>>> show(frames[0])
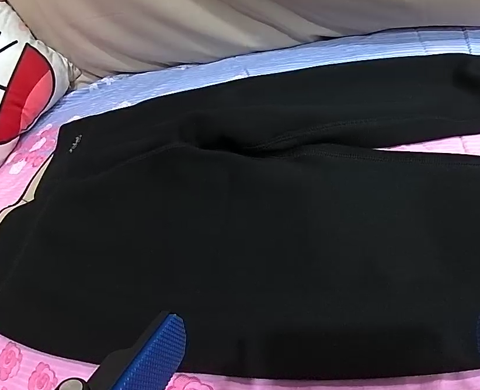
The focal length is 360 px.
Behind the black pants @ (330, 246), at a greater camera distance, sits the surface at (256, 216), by 1.4 inches.
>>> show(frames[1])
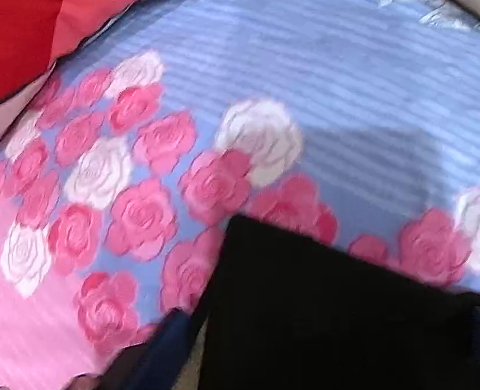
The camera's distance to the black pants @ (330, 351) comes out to 3.8 inches.
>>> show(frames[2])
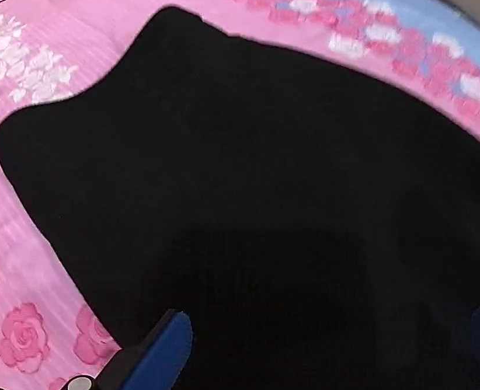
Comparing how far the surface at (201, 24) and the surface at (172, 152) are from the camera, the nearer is the surface at (172, 152).
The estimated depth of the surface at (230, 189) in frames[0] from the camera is 11.4 inches.
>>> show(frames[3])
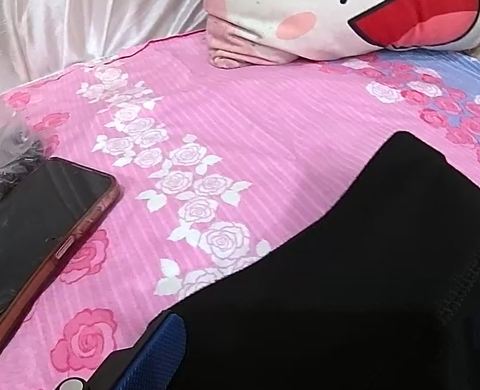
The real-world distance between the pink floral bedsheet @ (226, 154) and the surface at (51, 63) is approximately 12.4 inches.
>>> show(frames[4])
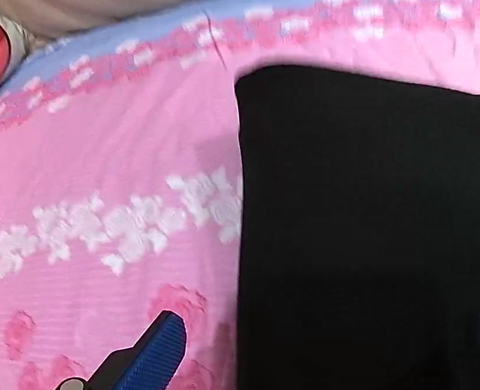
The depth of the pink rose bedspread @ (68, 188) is 11.3 inches.
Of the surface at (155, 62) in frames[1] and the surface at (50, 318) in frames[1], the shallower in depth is the surface at (50, 318) in frames[1].
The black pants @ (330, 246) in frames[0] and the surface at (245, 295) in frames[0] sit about 2.5 inches from each other.
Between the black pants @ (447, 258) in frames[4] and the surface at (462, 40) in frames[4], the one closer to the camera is the black pants @ (447, 258) in frames[4].
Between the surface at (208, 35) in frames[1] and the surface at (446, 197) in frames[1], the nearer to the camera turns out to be the surface at (446, 197) in frames[1].
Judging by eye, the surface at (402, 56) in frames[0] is 16.0 inches from the camera.
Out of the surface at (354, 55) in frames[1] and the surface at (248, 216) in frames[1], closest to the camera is the surface at (248, 216) in frames[1].
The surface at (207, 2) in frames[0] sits 17.4 inches from the camera.
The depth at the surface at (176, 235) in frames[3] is 7.0 inches.
